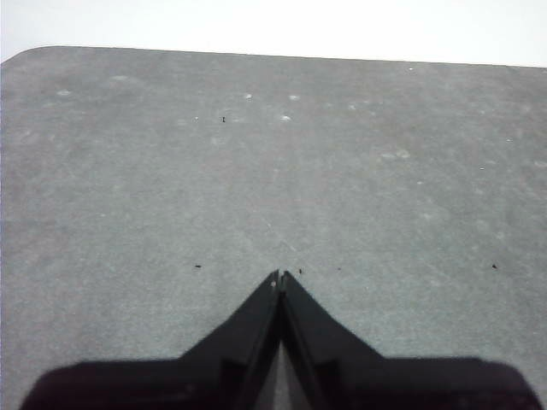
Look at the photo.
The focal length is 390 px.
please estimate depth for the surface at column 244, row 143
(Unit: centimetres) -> 42.5
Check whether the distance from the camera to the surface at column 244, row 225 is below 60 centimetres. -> yep
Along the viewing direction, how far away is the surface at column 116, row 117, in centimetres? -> 45.6
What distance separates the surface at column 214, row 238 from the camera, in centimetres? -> 29.7
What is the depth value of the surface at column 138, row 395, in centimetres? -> 5.2
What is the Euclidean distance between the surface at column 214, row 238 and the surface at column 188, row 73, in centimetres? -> 38.4
